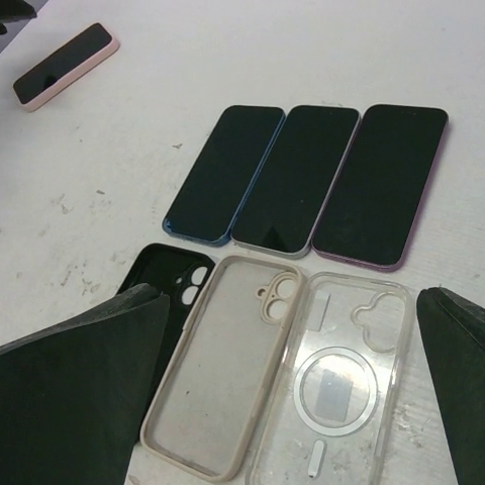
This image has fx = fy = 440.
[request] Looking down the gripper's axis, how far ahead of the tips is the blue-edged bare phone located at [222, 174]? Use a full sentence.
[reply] The forward distance from the fingertips along the tool axis to the blue-edged bare phone located at [222, 174] is 22 centimetres.
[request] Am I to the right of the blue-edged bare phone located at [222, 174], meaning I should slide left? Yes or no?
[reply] Yes.
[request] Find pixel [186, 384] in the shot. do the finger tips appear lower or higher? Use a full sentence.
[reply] The finger tips are higher in the shot.
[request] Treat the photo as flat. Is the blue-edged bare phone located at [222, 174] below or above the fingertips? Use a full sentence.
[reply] In the photo, the blue-edged bare phone located at [222, 174] is above the fingertips.
